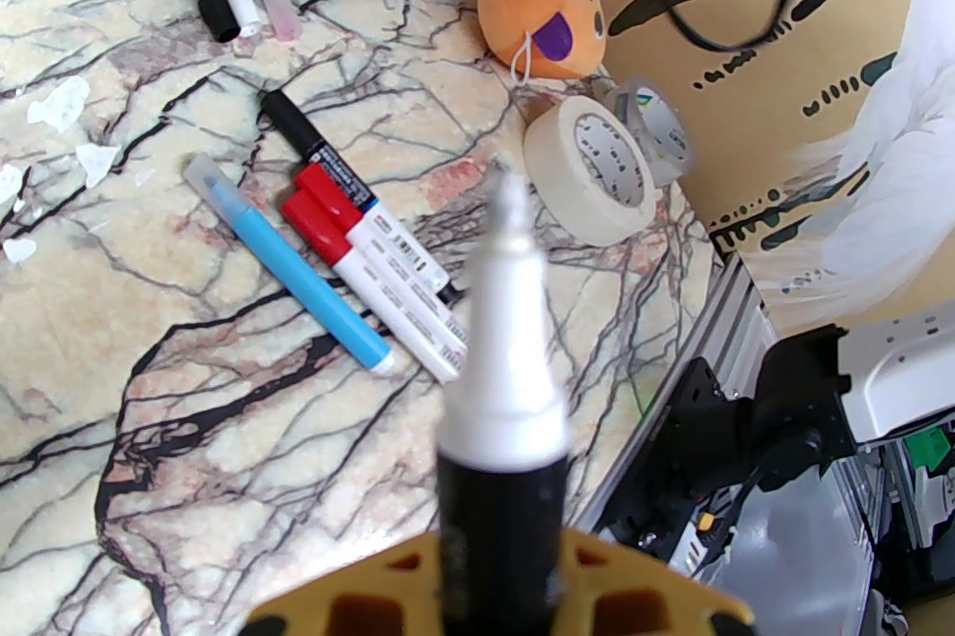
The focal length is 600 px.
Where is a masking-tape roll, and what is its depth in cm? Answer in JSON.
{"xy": [587, 170], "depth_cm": 41.1}
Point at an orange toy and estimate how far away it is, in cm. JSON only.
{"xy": [564, 21], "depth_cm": 39.5}
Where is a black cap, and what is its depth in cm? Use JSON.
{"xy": [220, 21], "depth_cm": 27.9}
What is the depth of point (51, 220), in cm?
19.5
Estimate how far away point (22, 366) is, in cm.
16.8
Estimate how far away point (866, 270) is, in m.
0.58
